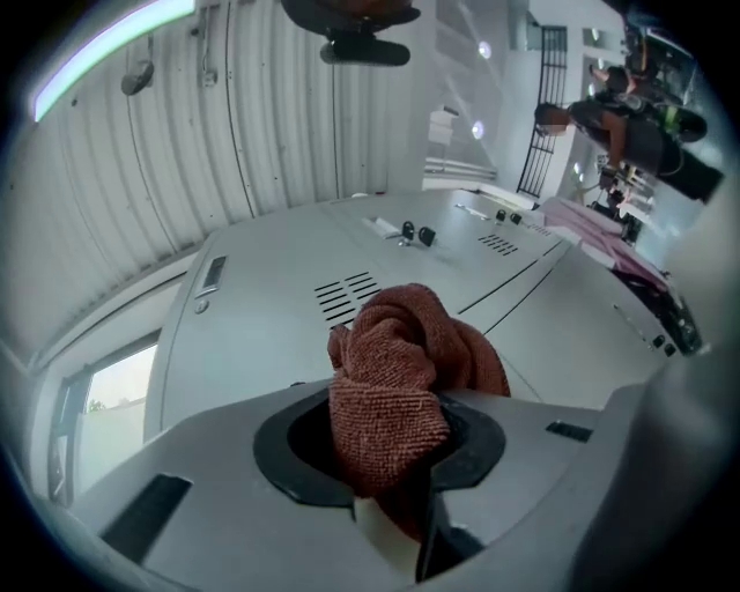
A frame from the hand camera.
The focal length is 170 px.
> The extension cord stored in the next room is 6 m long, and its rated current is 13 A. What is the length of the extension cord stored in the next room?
6 m
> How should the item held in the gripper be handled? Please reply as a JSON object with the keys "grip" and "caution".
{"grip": "Hold a bunched portion of the fabric firmly between the jaws", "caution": "Keep loose folds from catching on the cabinet handles or keys"}
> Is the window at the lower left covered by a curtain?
No, it is not.
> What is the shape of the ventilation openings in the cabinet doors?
Narrow, elongated slots
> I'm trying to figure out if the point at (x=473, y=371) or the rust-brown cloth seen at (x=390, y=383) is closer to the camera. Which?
rust-brown cloth seen at (x=390, y=383)
